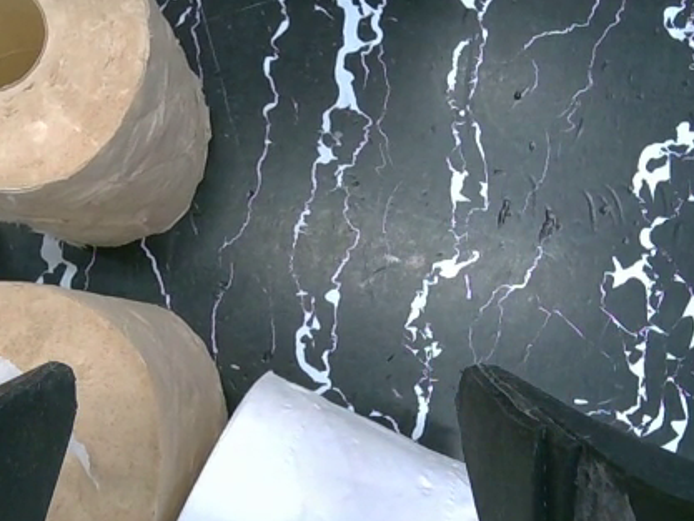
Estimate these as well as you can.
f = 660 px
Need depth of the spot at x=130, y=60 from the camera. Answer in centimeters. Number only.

21.6

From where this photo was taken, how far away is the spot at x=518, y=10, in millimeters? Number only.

329

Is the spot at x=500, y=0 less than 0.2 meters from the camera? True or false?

false

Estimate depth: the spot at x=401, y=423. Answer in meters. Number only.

0.304

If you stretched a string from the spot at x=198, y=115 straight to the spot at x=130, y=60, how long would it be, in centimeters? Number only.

7.5

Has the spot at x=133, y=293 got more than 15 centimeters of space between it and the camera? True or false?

true

